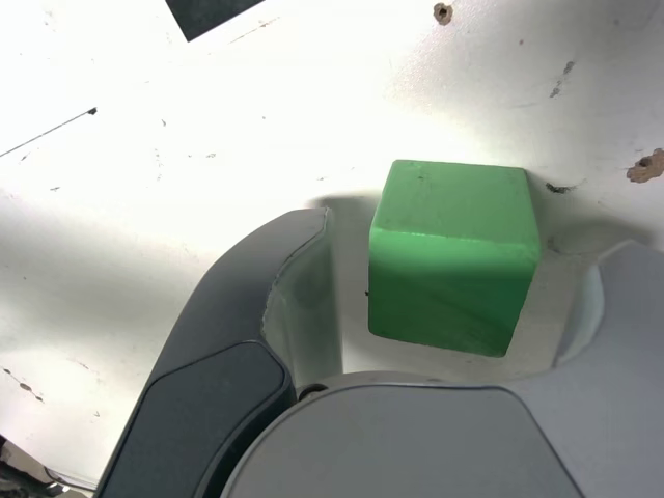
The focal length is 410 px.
The estimate for the length of the green cube is 5.4 cm.
To grasp the green cube, the gripper must open about 3.8 cm.
The green cube has a depth from the camera of 9.4 cm.
